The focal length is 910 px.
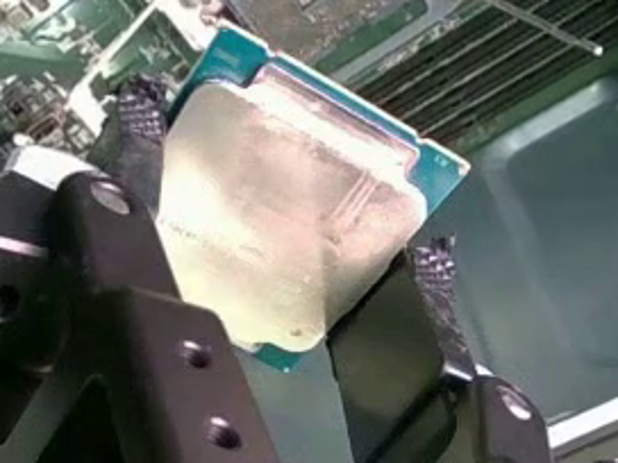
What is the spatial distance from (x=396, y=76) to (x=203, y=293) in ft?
0.669

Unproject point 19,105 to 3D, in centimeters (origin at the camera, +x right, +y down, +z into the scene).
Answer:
(-10.7, -4.7, 32.7)

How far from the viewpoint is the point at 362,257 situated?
5.79 inches

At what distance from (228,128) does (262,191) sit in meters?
0.011

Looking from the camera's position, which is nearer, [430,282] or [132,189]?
[132,189]

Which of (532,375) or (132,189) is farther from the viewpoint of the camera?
(532,375)

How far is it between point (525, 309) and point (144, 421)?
217 millimetres

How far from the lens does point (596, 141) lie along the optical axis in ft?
1.068

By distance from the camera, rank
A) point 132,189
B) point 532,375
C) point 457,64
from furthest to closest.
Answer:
point 457,64, point 532,375, point 132,189

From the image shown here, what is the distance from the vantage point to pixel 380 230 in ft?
0.477

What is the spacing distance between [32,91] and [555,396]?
208mm

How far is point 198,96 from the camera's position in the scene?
0.136 meters

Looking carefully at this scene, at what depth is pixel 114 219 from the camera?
0.358 feet

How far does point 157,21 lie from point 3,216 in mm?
222

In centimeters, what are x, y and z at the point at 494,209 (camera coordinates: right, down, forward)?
(6.3, -0.7, 32.5)

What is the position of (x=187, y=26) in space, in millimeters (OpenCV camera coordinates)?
(-41, -69, 304)

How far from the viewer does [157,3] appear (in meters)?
0.301

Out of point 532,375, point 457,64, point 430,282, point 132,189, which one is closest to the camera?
point 132,189

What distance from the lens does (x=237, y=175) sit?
13.9cm

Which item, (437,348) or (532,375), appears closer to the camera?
(437,348)

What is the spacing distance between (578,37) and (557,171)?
4.8cm

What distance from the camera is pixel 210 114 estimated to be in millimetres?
136

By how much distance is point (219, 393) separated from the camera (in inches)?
3.29
